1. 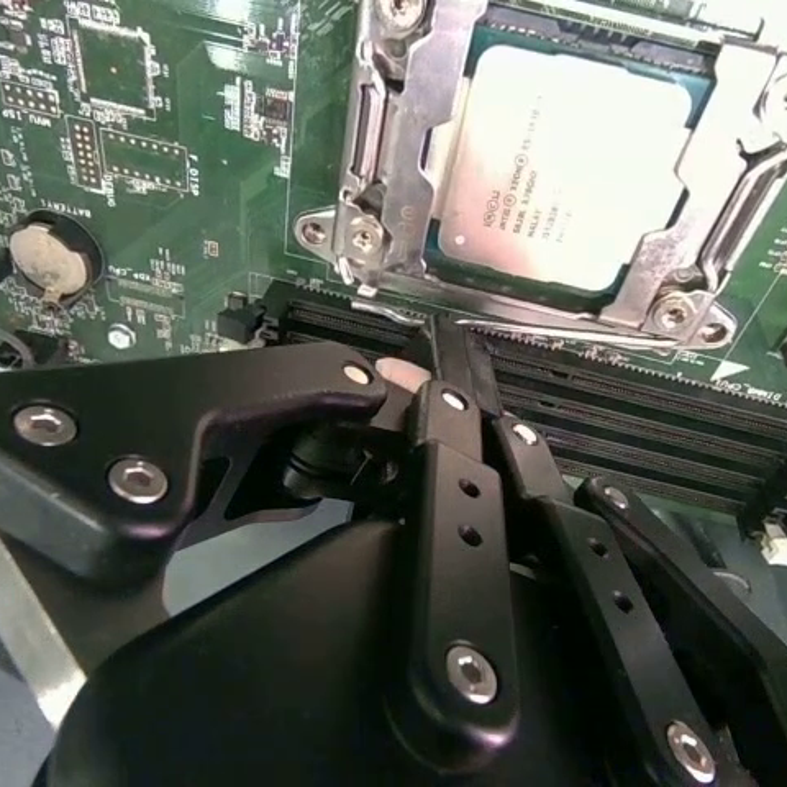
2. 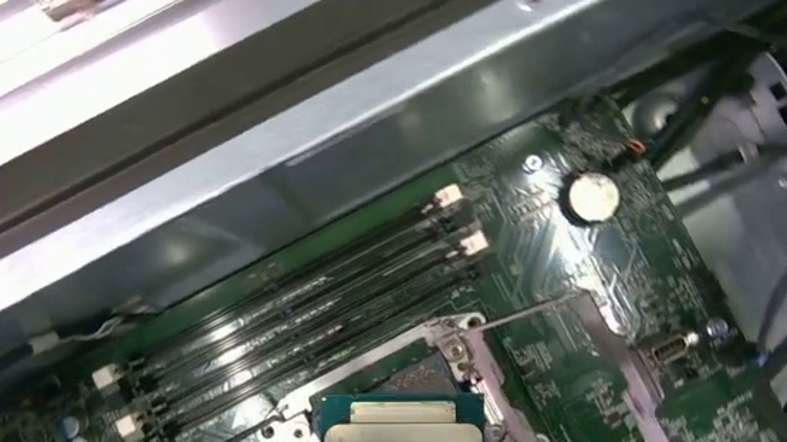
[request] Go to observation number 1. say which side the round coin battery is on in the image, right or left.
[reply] left
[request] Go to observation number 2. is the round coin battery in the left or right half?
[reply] right
